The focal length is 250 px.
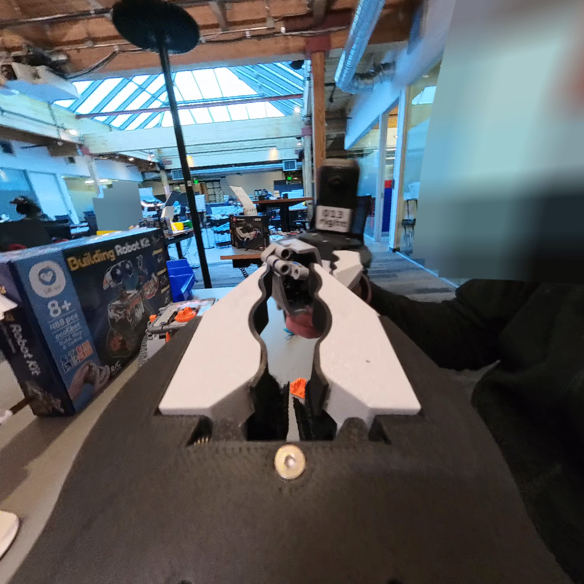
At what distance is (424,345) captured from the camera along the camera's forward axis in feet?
1.237

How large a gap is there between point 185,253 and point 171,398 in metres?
4.607

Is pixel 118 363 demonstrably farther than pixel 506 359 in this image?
Yes

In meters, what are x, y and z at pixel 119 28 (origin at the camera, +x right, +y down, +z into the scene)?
(-0.838, -1.278, 1.189)

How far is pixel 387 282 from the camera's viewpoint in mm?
2989

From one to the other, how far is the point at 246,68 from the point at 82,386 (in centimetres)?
590.3

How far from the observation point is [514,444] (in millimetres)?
263

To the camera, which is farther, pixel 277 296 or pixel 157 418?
pixel 277 296

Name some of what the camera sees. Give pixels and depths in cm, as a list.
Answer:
- curved grey brick assembly [289, 278]: 14.9 cm

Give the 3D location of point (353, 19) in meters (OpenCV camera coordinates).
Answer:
(0.643, -2.839, 2.557)

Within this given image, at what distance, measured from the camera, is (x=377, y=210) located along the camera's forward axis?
4.983 metres

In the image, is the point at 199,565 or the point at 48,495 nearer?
the point at 199,565

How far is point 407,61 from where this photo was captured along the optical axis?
3293 mm

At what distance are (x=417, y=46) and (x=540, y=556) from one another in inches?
179.90

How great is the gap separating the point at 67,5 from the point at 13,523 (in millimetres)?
5182

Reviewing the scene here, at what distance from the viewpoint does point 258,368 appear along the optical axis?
0.073m

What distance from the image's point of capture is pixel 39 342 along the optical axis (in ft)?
0.990

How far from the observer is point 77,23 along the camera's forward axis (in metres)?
3.204
